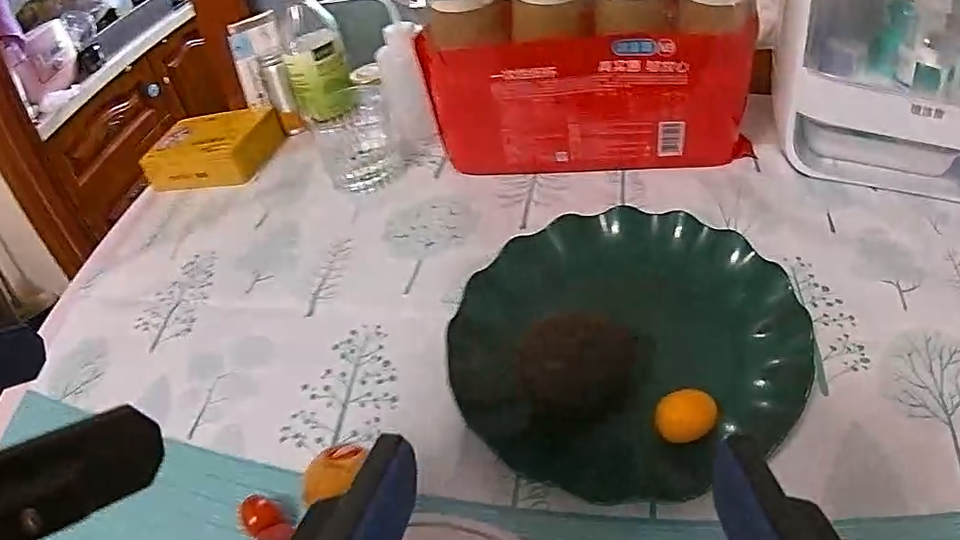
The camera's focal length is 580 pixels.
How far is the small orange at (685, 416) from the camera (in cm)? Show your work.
Real size ~ 3.9 cm
Edge pixels: (653, 416), (719, 416)
Size in pixels = 719 - 653 = 66 px
Distance from the camera = focal length * real size / size in pixels = 580 * 3.9 / 66 = 34.3 cm
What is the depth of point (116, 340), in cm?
43.7
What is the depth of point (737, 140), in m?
0.529
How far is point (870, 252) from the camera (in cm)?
44.1
